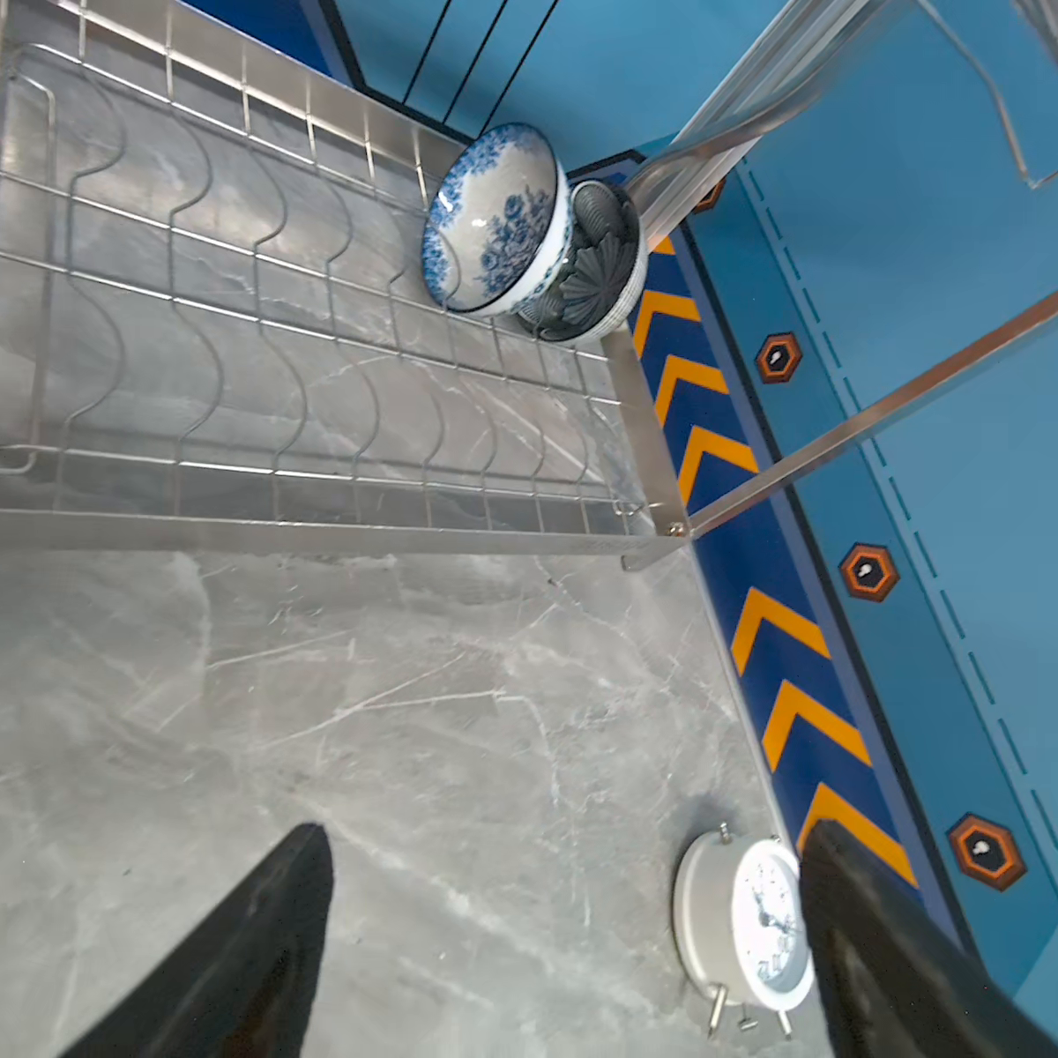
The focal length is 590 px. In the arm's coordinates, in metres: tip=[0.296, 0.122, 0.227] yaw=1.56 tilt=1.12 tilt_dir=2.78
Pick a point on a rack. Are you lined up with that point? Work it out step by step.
Rack: pixel (287, 368)
Spot straight below the gripper: (265, 883)
Gap right in the picture ≈ -0.051 m (measured in the arm's xy plane; from this camera angle, the point appears right of the landing spot)
Gap up in the picture ≈ 0.242 m
Picture right, in the arm's axes = (cos(yaw), sin(yaw)) = (cos(1.56), sin(1.56)) = (0.011, 1.000)
Picture up, in the arm's axes = (-sin(yaw), cos(yaw)) = (-1.000, 0.011)
Move = gap right × picture right + gap up × picture up = -0.051 × (0.011, 1.000) + 0.242 × (-1.000, 0.011) = (-0.243, -0.048) m
Target = tip + move = (0.296, 0.122) + (-0.243, -0.048) = (0.053, 0.074) m
Distance to move = √((-0.243)² + (-0.048)²) = 0.248 m
Lined up (within 0.02 m)? 0.248 ≥ 0.02, so no
